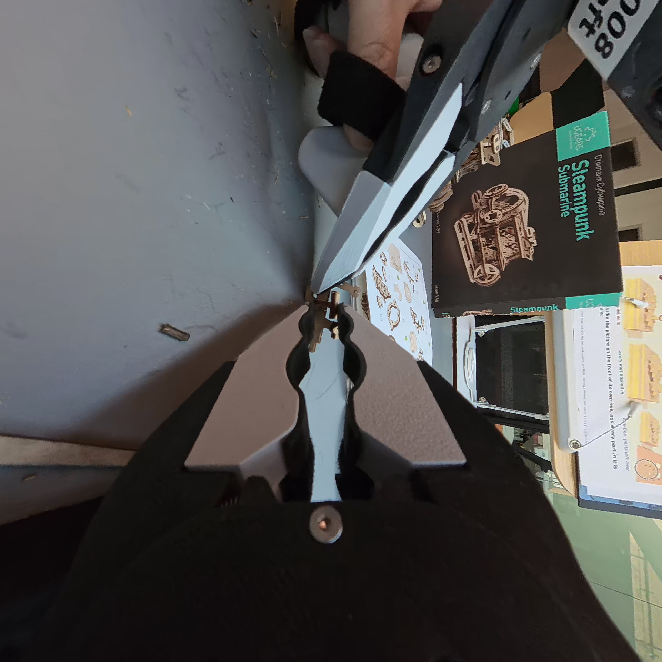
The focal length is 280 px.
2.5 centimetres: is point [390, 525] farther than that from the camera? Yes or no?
yes
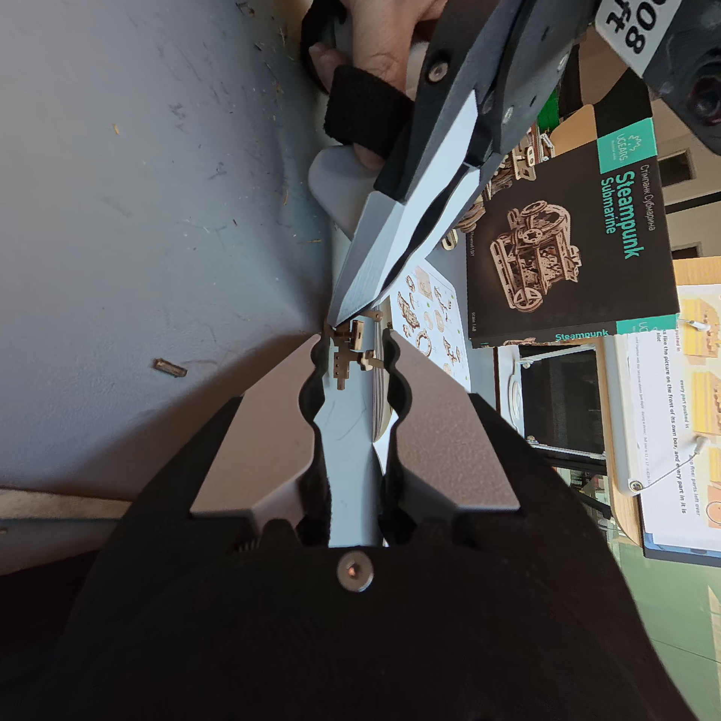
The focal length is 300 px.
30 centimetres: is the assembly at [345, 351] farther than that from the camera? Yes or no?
no
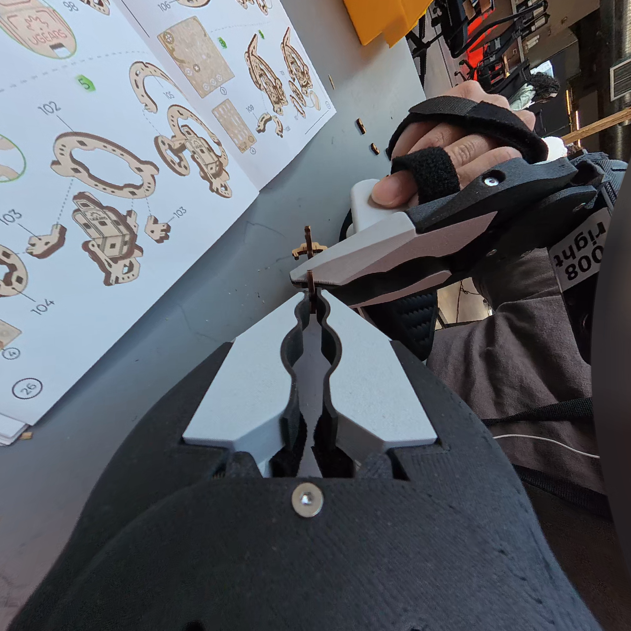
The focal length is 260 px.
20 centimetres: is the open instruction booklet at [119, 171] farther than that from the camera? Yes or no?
no
